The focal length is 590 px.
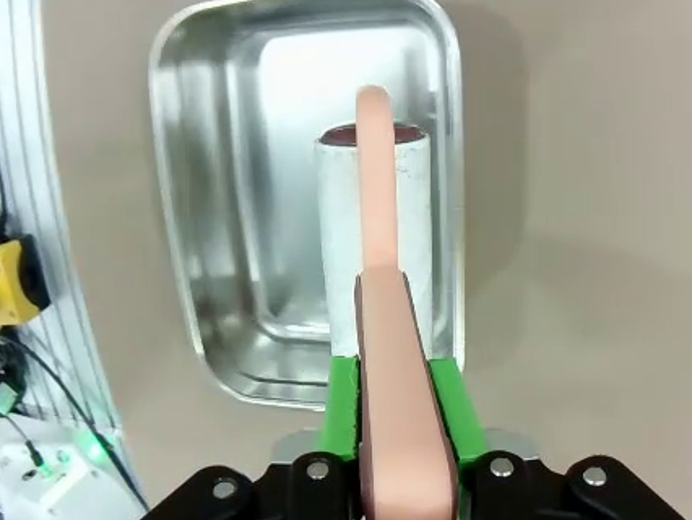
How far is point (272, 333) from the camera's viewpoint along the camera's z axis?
0.318 m

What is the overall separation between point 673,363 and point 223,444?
0.914 ft

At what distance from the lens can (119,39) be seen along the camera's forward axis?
0.294 metres

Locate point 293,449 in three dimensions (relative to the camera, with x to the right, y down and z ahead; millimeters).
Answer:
(-11, 39, 118)

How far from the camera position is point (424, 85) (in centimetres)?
26.2

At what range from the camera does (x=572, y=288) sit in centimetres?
27.7

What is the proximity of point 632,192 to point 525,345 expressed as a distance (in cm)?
9.6

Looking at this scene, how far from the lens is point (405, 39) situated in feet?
0.839

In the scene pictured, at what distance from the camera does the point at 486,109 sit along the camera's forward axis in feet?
0.850

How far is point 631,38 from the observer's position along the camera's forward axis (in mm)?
230

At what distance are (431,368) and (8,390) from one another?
0.616m

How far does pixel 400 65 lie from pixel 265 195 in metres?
0.096

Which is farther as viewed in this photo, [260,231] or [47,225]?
[47,225]

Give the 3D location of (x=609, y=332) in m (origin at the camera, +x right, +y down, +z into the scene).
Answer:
(0.134, 0.038, 0.280)

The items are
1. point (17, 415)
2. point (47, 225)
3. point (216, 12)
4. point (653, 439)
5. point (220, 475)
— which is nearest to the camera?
point (220, 475)

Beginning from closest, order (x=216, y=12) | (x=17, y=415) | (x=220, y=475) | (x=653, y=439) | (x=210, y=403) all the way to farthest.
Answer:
(x=220, y=475), (x=216, y=12), (x=653, y=439), (x=210, y=403), (x=17, y=415)

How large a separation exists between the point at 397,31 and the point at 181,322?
0.206m

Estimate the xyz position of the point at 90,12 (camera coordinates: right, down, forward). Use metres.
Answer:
(-0.147, -0.137, 0.293)

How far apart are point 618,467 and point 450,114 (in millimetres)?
141

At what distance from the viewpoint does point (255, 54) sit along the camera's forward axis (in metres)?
0.275

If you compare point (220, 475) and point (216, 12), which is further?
point (216, 12)

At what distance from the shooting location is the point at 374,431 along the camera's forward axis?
0.379 ft

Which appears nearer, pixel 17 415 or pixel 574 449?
pixel 574 449
